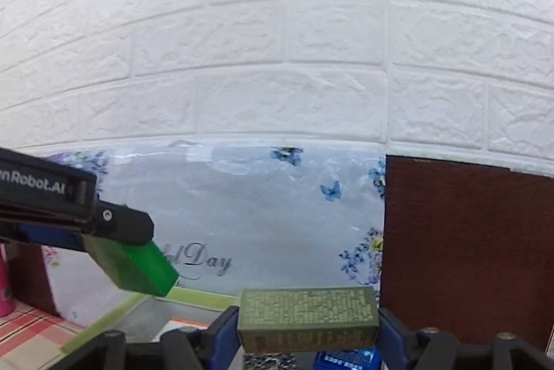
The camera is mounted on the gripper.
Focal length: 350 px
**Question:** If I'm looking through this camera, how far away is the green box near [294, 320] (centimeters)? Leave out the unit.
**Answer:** 12.5

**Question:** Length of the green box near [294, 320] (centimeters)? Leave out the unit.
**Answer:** 5.2

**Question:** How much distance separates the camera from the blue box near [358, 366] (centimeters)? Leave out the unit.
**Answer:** 27.1

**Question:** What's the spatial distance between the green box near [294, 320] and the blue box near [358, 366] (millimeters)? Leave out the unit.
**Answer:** 174

